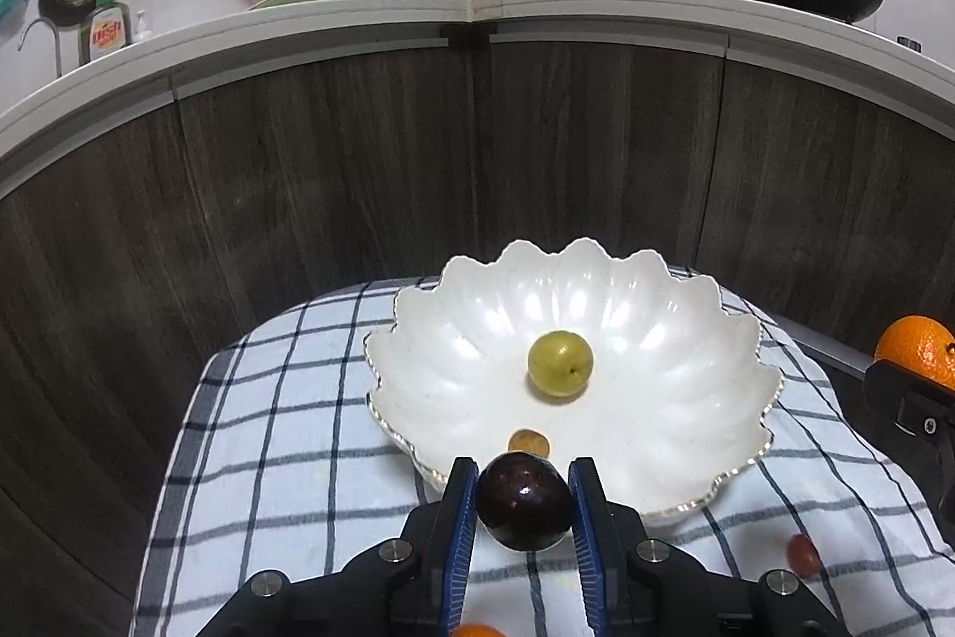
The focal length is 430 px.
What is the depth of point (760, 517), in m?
0.242
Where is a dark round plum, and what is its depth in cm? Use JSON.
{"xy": [525, 505], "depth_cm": 10.1}
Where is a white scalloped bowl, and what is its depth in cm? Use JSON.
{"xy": [677, 397], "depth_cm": 32.2}
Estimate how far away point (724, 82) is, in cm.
38.2
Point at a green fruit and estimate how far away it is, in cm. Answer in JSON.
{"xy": [561, 359], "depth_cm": 30.2}
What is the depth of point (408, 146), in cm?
55.0
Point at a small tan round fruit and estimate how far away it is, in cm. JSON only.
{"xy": [525, 439], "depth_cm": 27.0}
